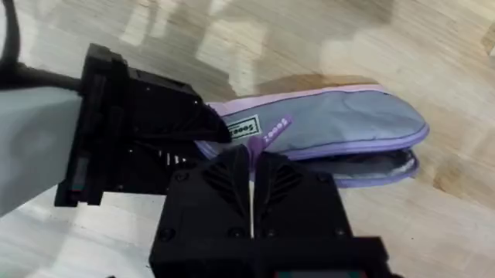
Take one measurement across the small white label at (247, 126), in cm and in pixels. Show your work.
Actual span ≈ 2.5 cm
Opposite edges: (230, 132), (259, 123)
Apparent span = √((259 - 230)² + (132 - 123)²) = 30 px
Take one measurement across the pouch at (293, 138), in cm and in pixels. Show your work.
Actual span ≈ 18.4 cm
Opposite edges: (196, 143), (427, 132)
Apparent span = √((427 - 196)² + (143 - 132)²) = 231 px
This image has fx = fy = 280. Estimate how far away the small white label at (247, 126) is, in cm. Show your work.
Depth = focal length × actual span / apparent span = 280 × 2.5 / 30 = 23.3 cm
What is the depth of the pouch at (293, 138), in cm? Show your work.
Depth = focal length × actual span / apparent span = 280 × 18.4 / 231 = 22.3 cm
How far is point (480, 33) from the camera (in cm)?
29.2
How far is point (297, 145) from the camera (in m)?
0.214
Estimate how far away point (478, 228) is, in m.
0.364
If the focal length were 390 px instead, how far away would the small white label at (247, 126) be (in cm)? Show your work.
Depth = focal length × actual span / apparent span = 390 × 2.5 / 30 = 32.5 cm
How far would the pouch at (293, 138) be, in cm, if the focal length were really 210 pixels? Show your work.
Depth = focal length × actual span / apparent span = 210 × 18.4 / 231 = 16.7 cm
